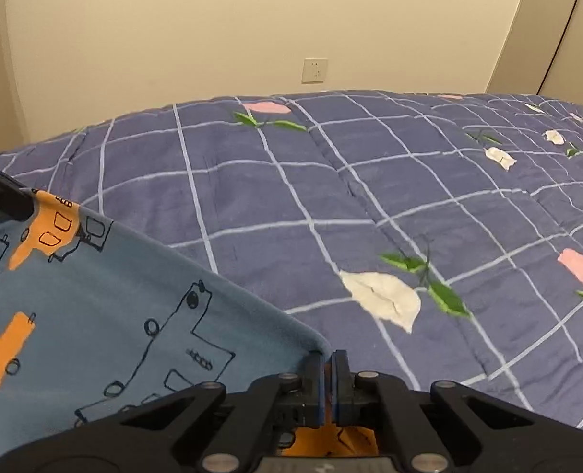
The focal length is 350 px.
Camera distance of pixel (240, 107)?
From the lens, pixel (240, 107) is about 34 cm away.
At which pixel can you see the checked blue quilt, and how far away, in cm?
(418, 191), 28 cm
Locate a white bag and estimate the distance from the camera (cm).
I don't see any white bag in this image.
